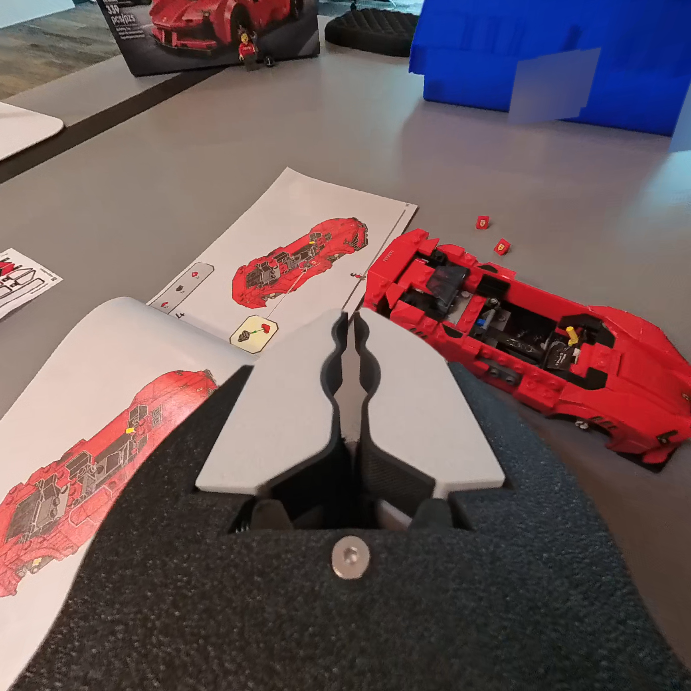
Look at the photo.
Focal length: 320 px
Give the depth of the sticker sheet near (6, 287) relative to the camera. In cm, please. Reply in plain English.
The sticker sheet near (6, 287) sits 22.5 cm from the camera.
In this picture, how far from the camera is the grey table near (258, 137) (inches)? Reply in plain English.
The estimated depth of the grey table near (258, 137) from the camera is 13.0 in.
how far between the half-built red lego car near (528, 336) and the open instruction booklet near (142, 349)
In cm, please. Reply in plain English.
A string stretched from the half-built red lego car near (528, 336) to the open instruction booklet near (142, 349) would measure 21.3 cm.
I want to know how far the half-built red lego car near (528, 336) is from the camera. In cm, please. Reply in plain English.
Seen from the camera, the half-built red lego car near (528, 336) lies at a depth of 18.7 cm.
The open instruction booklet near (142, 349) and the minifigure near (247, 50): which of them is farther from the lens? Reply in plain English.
Seen from the camera, of the open instruction booklet near (142, 349) and the minifigure near (247, 50) the further one is the minifigure.
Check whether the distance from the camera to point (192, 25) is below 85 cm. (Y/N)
Y.
